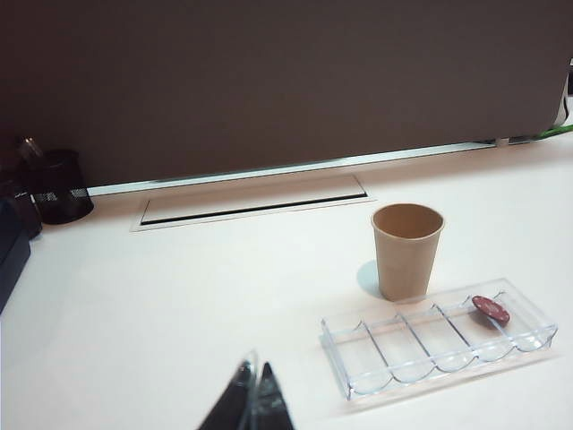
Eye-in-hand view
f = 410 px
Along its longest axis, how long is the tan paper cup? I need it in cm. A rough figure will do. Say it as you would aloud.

ten centimetres

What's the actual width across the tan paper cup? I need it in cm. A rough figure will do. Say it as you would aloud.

six centimetres

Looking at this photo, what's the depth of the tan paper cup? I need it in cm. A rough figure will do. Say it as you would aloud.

forty-six centimetres

